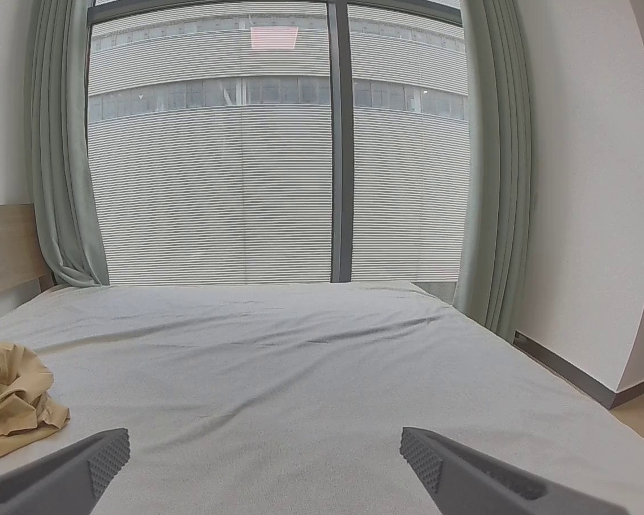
Check whether the distance from the camera to point (x=241, y=148) is below 2 feet.
=> No.
Find the real distance, not the image one, between point (x=398, y=297) and point (x=523, y=258). (in feet) A rough figure will do. Leave out the unit.
=> 3
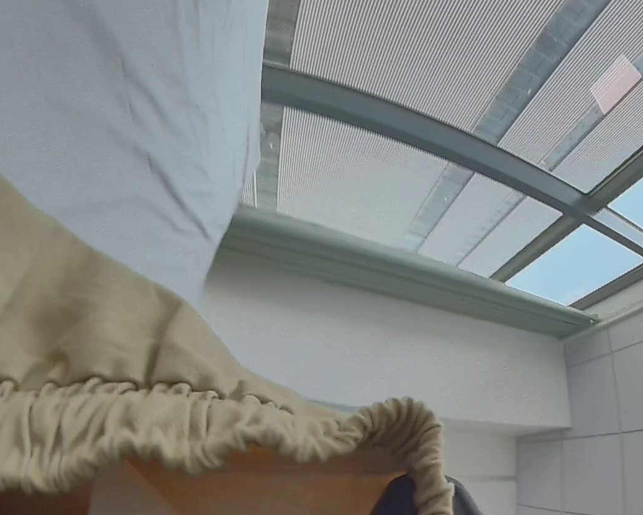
Check whether the distance from the camera to point (x=463, y=256) is below 10 feet.
=> Yes.
Find the real distance, not the image one, between point (x=565, y=505) and point (x=463, y=256). (in feet) A rough figure will do. Leave out the unit.
=> 7
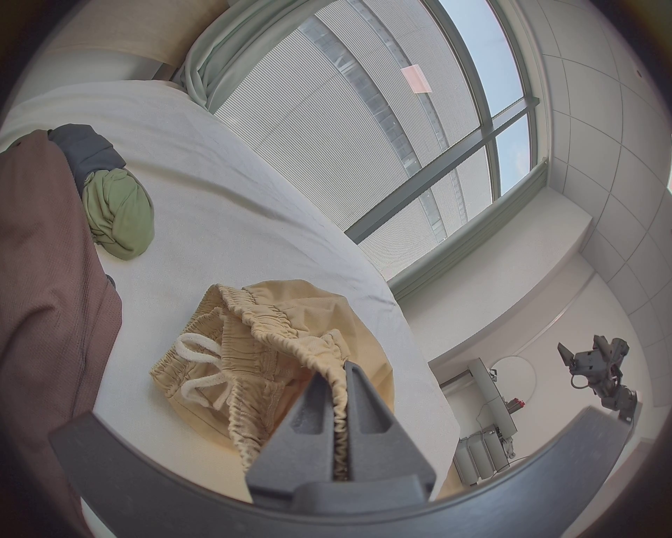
Check whether the distance from the camera to point (x=338, y=241) is below 2.1 feet.
=> No.
Find the real distance, not the image one, between point (x=338, y=241) and point (x=457, y=382). (in feet) A rough figure will do. Leave out the unit.
=> 8
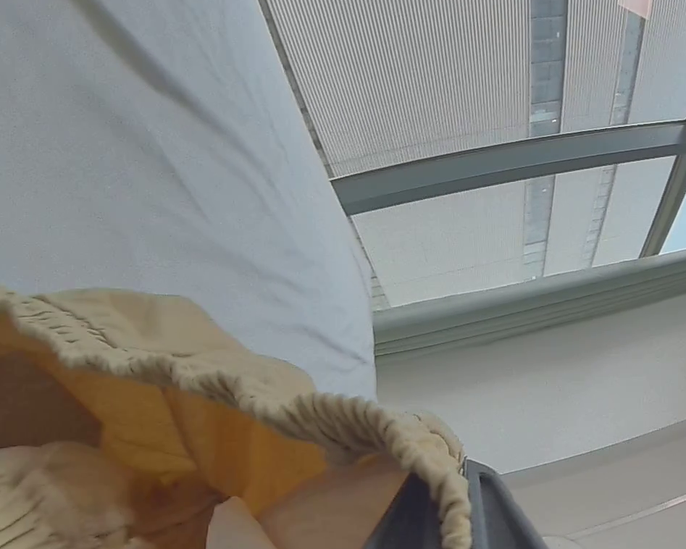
Check whether the distance from the camera to point (x=553, y=149) is below 2.3 feet.
=> No.
Find the real distance, not the image one, between point (x=346, y=222) and point (x=390, y=364). (in feet) A rough figure will do. Leave out the unit.
=> 3
